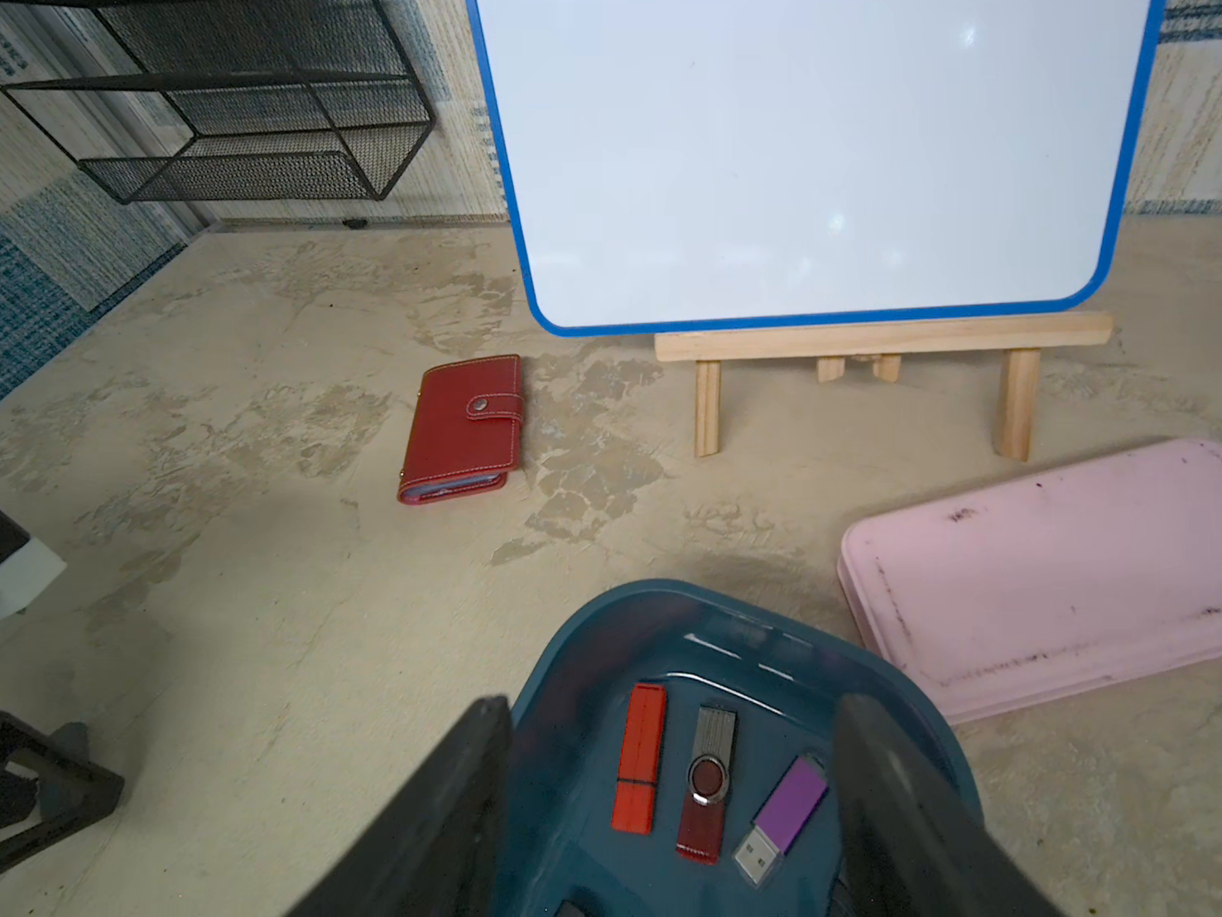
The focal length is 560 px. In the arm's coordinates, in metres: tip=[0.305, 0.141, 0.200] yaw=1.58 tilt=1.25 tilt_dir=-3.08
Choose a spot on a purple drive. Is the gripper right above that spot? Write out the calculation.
Purple drive: at (800, 790)
Spot straight below the gripper: (741, 894)
Error right in the image ~ 0.028 m
Error up in the image ~ 0.032 m
Image right, in the arm's axes = (cos(yaw), sin(yaw)) = (cos(1.58), sin(1.58)) = (-0.009, 1.000)
Image up, in the arm's axes = (-sin(yaw), cos(yaw)) = (-1.000, -0.009)
Move = error right * image right + error up * image up = 0.028 * (-0.009, 1.000) + 0.032 * (-1.000, -0.009) = (-0.032, 0.028) m
Target = tip + move = (0.305, 0.141) + (-0.032, 0.028) = (0.273, 0.169) m
Distance to move = sqrt((-0.032)**2 + 0.028**2) = 0.043 m
Lined up (within 0.02 m)? 0.043 >= 0.02, so no
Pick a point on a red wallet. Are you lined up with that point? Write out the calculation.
Red wallet: at (463, 446)
Spot straight below the gripper: (741, 894)
Error right in the image ~ -0.170 m
Error up in the image ~ 0.223 m
Image right, in the arm's axes = (cos(yaw), sin(yaw)) = (cos(1.58), sin(1.58)) = (-0.009, 1.000)
Image up, in the arm's axes = (-sin(yaw), cos(yaw)) = (-1.000, -0.009)
Move = error right * image right + error up * image up = -0.170 * (-0.009, 1.000) + 0.223 * (-1.000, -0.009) = (-0.221, -0.172) m
Target = tip + move = (0.305, 0.141) + (-0.221, -0.172) = (0.084, -0.031) m
Distance to move = sqrt((-0.221)**2 + (-0.172)**2) = 0.280 m
Lined up (within 0.02 m)? 0.280 >= 0.02, so no
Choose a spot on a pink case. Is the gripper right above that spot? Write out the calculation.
Pink case: at (1042, 587)
Spot straight below the gripper: (741, 894)
Error right in the image ~ 0.146 m
Error up in the image ~ 0.097 m
Image right, in the arm's axes = (cos(yaw), sin(yaw)) = (cos(1.58), sin(1.58)) = (-0.009, 1.000)
Image up, in the arm's axes = (-sin(yaw), cos(yaw)) = (-1.000, -0.009)
Move = error right * image right + error up * image up = 0.146 * (-0.009, 1.000) + 0.097 * (-1.000, -0.009) = (-0.098, 0.145) m
Target = tip + move = (0.305, 0.141) + (-0.098, 0.145) = (0.207, 0.286) m
Distance to move = sqrt((-0.098)**2 + 0.145**2) = 0.175 m
Lined up (within 0.02 m)? 0.175 >= 0.02, so no
